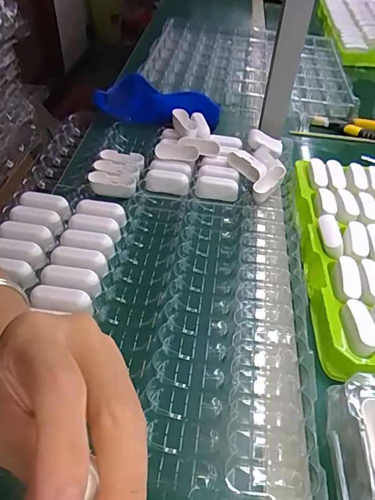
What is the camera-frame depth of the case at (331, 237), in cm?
51.9
